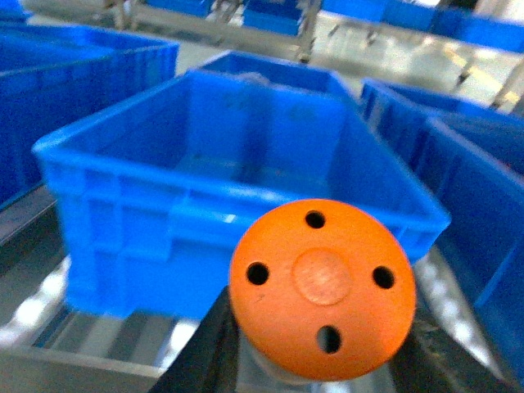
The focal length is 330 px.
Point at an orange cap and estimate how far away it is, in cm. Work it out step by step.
Position in the image: (322, 286)
Edges: (230, 290), (414, 290)
Span in the image = 414 - 230 = 184 px
True span ~ 4.0 cm
Distance = focal length * true span / span in the image = 330 * 4.0 / 184 = 7.2 cm
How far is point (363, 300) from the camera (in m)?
0.067
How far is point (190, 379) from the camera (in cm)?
6.2
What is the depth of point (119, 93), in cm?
67.1
